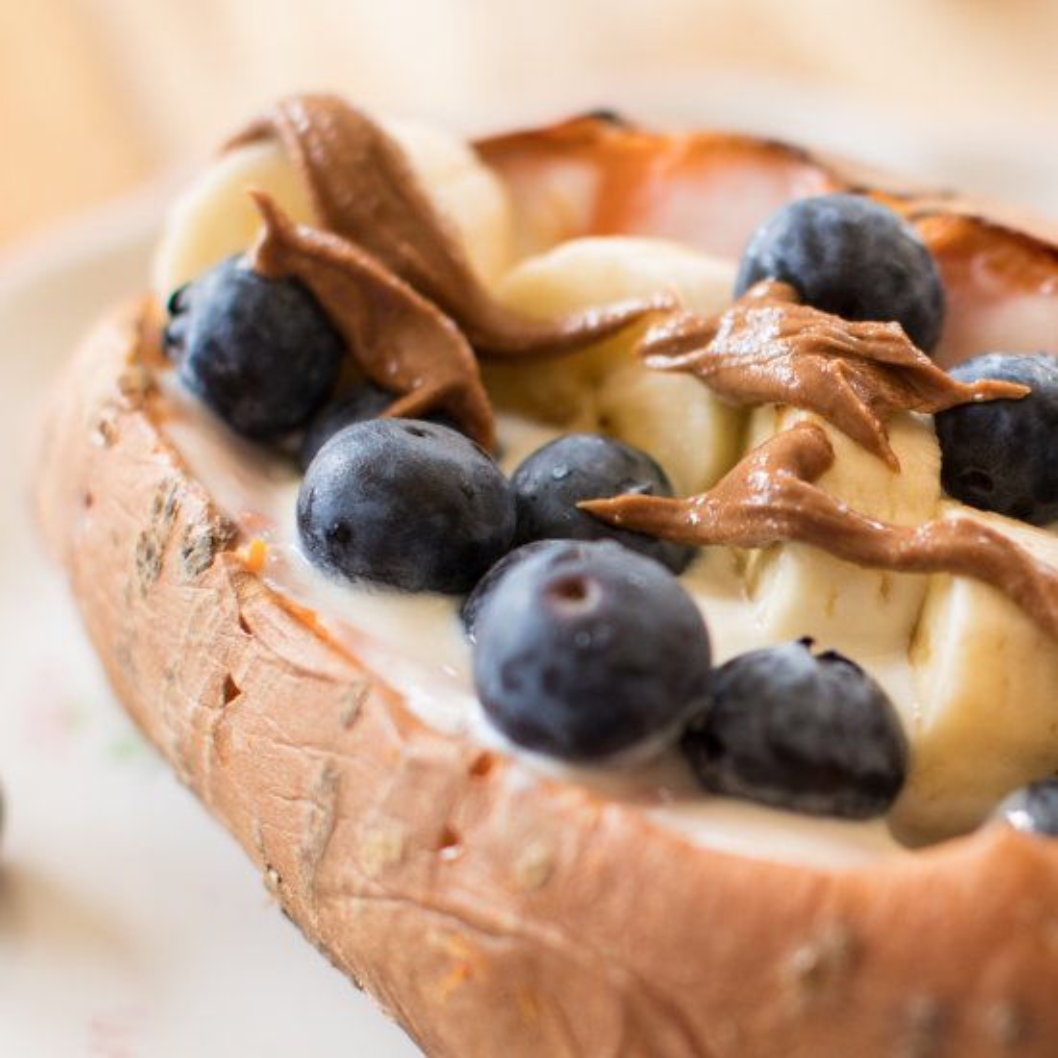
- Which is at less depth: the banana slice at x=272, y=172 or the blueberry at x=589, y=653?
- The blueberry
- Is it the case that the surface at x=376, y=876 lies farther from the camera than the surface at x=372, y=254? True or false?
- False
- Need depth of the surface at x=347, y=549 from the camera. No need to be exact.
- 176 mm
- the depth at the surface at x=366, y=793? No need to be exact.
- 169 mm
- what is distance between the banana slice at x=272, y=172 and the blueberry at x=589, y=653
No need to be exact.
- 72 mm
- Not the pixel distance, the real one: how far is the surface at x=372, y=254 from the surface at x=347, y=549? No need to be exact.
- 36 mm
